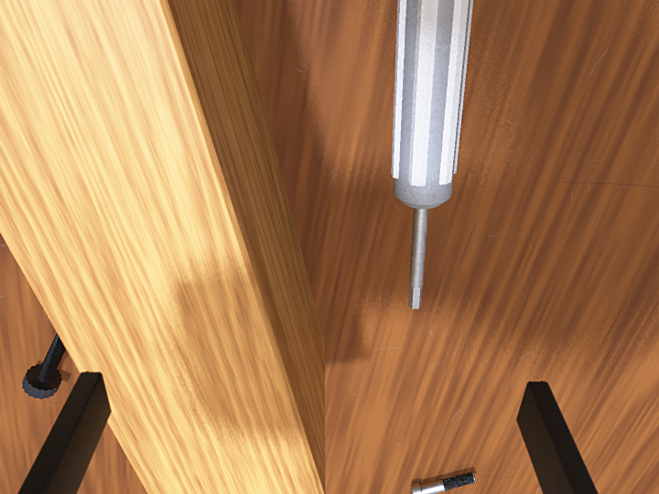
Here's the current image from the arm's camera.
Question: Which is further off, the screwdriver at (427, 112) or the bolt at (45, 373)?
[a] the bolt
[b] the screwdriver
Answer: [a]

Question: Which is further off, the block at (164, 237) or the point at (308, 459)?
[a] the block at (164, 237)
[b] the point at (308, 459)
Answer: [b]

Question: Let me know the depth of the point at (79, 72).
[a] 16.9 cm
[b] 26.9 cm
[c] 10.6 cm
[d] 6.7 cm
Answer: [c]

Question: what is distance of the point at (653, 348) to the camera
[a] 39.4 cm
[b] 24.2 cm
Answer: [b]

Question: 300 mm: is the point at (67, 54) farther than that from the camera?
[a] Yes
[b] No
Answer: [b]

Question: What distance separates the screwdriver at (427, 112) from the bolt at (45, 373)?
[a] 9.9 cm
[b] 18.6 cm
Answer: [b]

